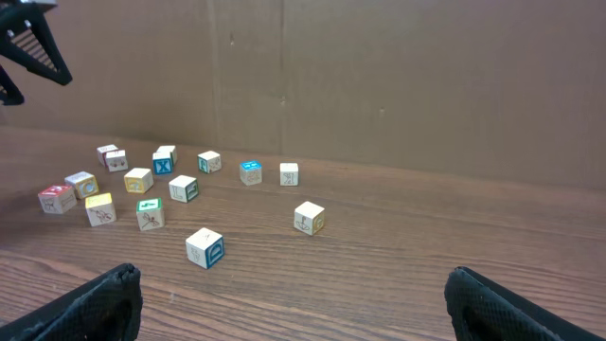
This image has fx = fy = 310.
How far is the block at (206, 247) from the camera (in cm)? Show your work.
Real size ≈ 4.4 cm
Edge pixels: (187, 237), (221, 256)
Size in pixels = √((221 − 187)² + (256 − 237)²) = 39 px
Distance from the camera = focal length × real size / size in pixels = 310 × 4.4 / 39 = 35.0 cm
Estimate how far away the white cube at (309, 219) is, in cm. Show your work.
Real size ≈ 4.3 cm
Edge pixels: (309, 202), (309, 234)
Size in pixels = 234 − 202 = 32 px
Distance from the camera = focal length × real size / size in pixels = 310 × 4.3 / 32 = 41.7 cm
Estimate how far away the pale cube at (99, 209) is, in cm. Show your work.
Real size ≈ 4.0 cm
Edge pixels: (96, 195), (103, 223)
Size in pixels = √((103 − 96)² + (223 − 195)²) = 29 px
Distance from the camera = focal length × real size / size in pixels = 310 × 4.0 / 29 = 42.8 cm
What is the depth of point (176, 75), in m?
0.64
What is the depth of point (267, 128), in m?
0.64
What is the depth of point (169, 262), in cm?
35.7
